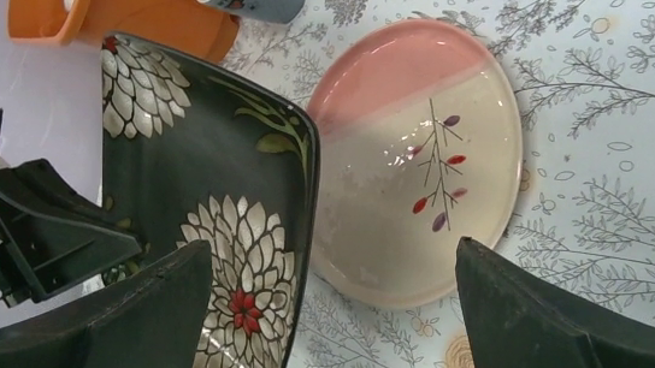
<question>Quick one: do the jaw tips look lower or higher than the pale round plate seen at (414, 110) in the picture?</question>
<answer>The jaw tips are lower in the picture.</answer>
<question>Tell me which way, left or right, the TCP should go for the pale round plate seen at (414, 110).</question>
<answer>Should be right.</answer>
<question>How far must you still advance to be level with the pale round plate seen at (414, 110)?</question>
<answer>18.0 cm along the approach axis.</answer>
